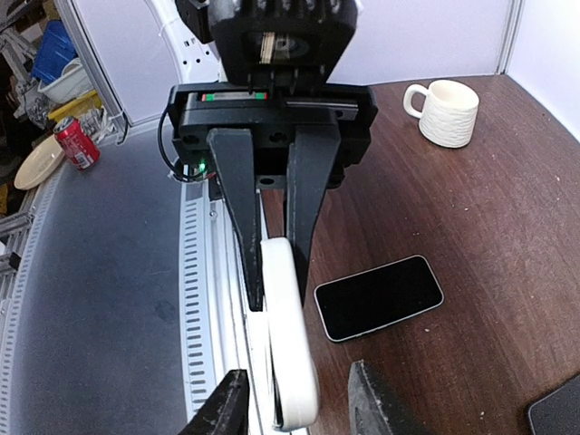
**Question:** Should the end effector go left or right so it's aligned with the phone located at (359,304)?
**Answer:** Right.

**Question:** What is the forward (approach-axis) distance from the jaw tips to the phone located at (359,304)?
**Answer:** 20.7cm.

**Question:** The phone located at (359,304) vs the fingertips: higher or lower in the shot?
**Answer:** Higher.

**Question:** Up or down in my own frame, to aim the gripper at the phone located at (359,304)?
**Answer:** Down.

